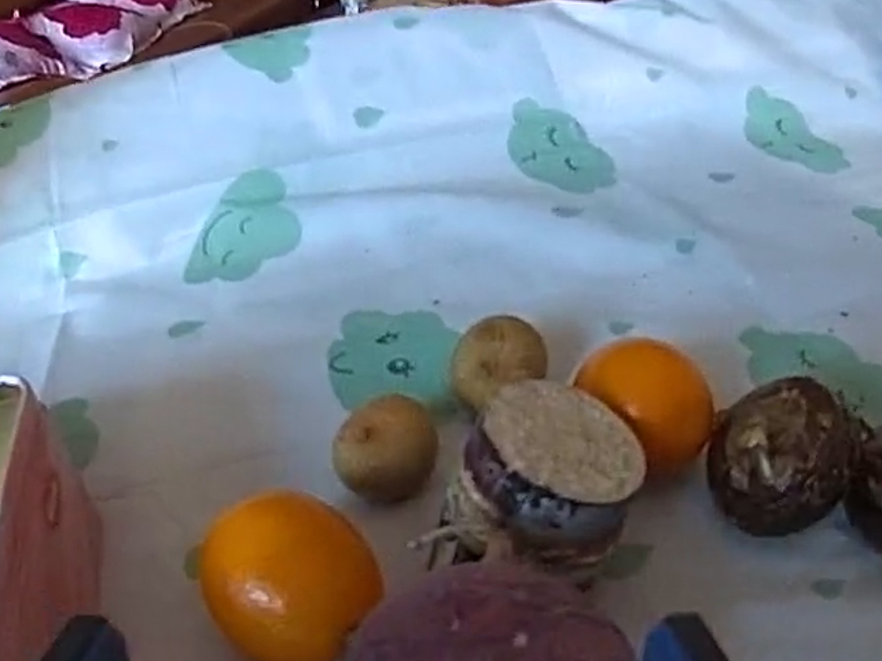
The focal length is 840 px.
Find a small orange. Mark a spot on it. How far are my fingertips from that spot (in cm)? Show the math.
Where the fingertips would meet: pixel (380, 627), depth: about 13.1 cm
Small orange: pixel (286, 569), depth: about 16.1 cm
Ahead = object depth - fingertip depth = 16.1 - 13.1 = 3.0 cm
Right of the fingertips: about -1.8 cm
Down from the fingertips: about -0.3 cm
Total distance = sqrt(ahead^2 + right^2 + down^2) = sqrt(3.0^2 + (-1.8)^2 + (-0.3)^2) = 3.5 cm
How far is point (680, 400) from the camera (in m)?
0.19
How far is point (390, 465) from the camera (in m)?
0.20
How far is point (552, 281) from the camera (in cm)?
28.2
